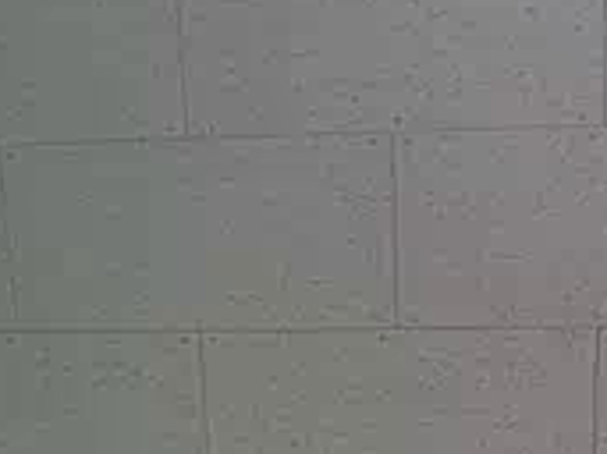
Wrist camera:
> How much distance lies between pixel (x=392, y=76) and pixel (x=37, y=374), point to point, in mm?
730 mm.
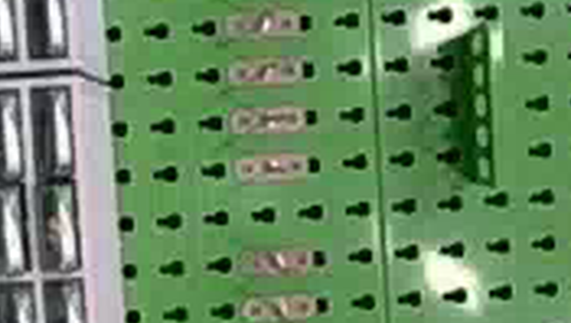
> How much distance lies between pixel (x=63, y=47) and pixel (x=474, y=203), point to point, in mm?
450 mm.
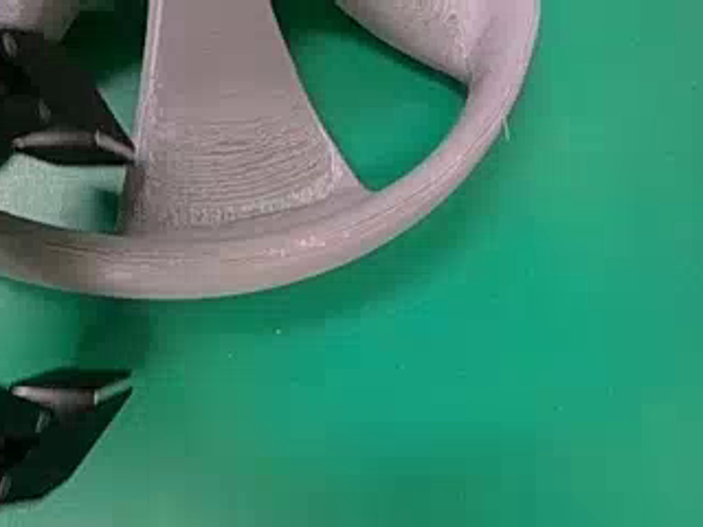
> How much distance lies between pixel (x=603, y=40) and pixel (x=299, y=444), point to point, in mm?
323 mm.
